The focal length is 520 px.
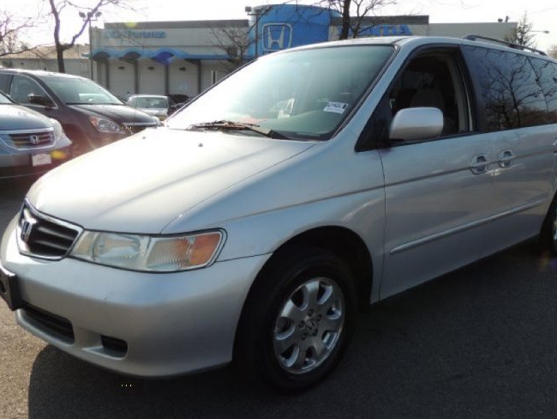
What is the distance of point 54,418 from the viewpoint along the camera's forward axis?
2300 millimetres

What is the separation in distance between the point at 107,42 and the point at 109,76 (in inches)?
125

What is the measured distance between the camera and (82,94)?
8955 millimetres

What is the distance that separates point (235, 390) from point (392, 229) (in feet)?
3.82

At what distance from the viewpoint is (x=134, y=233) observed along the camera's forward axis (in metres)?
2.10

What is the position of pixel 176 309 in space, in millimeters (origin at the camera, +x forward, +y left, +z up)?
(2005, 389, -384)

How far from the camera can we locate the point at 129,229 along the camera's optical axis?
2111 mm

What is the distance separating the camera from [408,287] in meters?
3.03

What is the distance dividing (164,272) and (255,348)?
519 millimetres

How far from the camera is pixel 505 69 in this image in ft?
12.8

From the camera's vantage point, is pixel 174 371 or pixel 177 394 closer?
pixel 174 371

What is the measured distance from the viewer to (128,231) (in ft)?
6.91

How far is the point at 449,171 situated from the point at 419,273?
640 millimetres

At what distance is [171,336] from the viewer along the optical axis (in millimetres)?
2029

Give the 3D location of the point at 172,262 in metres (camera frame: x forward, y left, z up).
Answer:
(2.07, 0.42, -0.21)

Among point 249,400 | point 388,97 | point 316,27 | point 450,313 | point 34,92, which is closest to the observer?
point 249,400

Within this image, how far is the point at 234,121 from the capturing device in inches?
122

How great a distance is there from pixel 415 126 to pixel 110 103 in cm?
768

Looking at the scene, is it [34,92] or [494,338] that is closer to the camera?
[494,338]

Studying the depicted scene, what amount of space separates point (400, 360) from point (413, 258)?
576mm

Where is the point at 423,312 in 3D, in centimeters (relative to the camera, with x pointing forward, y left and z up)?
(349, -99, -70)

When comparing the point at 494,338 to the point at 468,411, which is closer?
the point at 468,411

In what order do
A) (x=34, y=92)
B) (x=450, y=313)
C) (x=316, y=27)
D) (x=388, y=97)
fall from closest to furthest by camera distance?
(x=388, y=97), (x=450, y=313), (x=34, y=92), (x=316, y=27)
